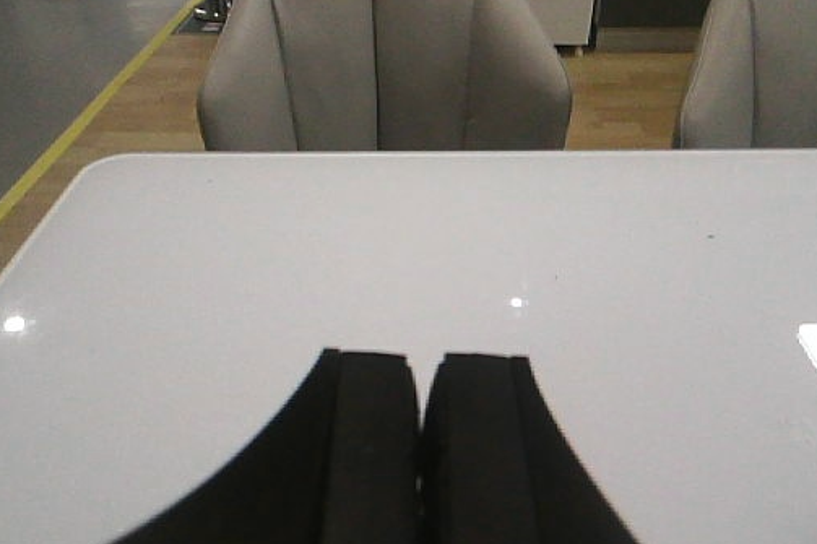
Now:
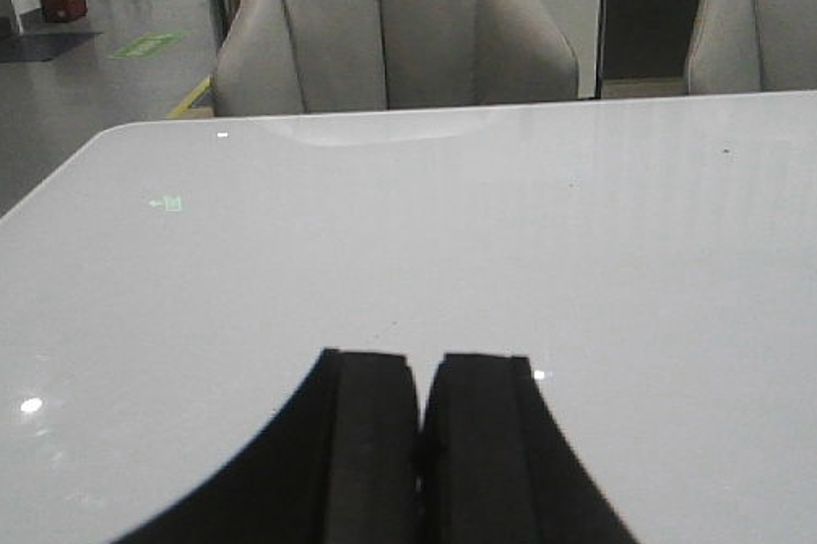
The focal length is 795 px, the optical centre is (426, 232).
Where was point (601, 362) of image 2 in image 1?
hidden
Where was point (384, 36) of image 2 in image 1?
[376, 44]
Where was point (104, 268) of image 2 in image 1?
[93, 372]
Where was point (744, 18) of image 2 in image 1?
[742, 56]
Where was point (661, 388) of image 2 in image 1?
out of view
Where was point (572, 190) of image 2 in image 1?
[556, 286]
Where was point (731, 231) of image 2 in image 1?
[707, 356]
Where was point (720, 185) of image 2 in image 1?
[700, 289]
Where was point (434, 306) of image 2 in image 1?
hidden
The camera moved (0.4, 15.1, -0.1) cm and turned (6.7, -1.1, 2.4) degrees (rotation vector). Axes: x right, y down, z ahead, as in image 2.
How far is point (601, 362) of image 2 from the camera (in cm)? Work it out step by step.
Same point in image 1: hidden, so can't triangulate
Estimated depth ≈ 43.2 cm
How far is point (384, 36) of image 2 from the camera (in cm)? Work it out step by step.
Same point in image 1: (376, 44)
Lens distortion: small
With the camera's turn undone = (376, 44) rotated by (-6.7, 1.1, -2.4) degrees = (386, 142)
Shift in y = 142 - 36 = 106 px
Pixels from centre = 142 - 232 = -90 px
Depth = (focal length * move down - pixels from centre * move ahead) / shift = (795 * 15.1 - (-90) * (-0.1)) / 106 = (12004.5 - 9) / 106 = 11995.5 / 106 = 113.2 cm
